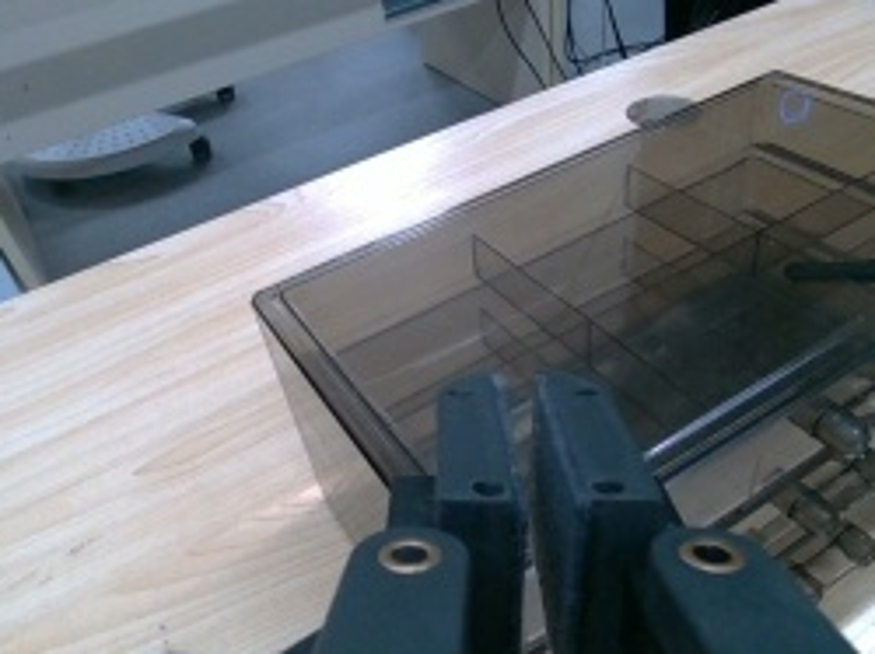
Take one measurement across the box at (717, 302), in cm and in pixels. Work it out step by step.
Physical span: about 17.3 cm
Edges: (644, 130), (837, 580)
Apparent span = sqrt((837 - 644)^2 + (580 - 130)^2) = 490 px
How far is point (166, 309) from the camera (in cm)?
40.8
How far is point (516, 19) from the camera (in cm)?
154.2
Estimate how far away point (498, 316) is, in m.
0.275
